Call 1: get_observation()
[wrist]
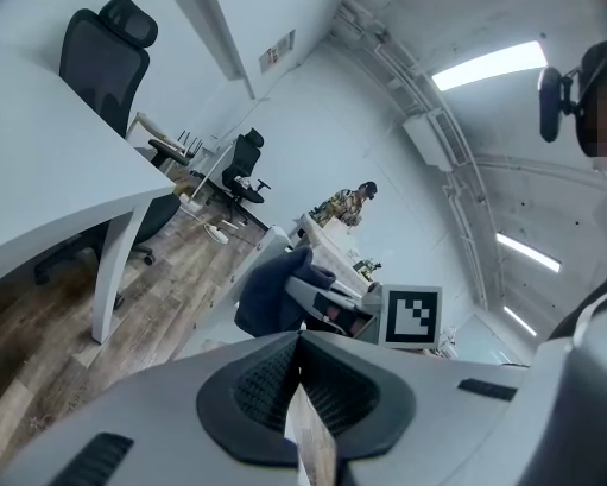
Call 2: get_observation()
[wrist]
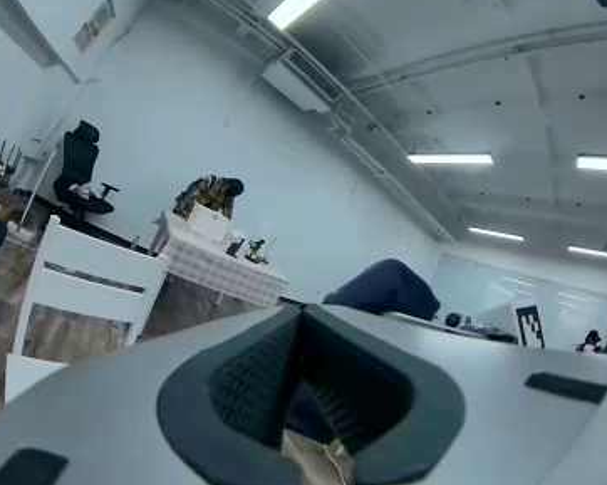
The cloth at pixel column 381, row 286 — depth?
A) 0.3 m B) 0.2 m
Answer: B
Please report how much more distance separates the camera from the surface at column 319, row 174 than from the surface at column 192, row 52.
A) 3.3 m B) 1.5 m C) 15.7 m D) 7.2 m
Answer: B
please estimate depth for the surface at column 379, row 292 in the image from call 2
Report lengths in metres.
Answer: 0.2 m
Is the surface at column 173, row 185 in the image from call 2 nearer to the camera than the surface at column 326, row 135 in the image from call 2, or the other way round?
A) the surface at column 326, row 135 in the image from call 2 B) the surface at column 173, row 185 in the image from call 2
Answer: B
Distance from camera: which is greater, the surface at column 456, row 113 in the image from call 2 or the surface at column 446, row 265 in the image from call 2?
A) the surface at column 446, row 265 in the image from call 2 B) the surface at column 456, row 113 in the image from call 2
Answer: A
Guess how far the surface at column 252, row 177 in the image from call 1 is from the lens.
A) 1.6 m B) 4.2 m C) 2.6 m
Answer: C
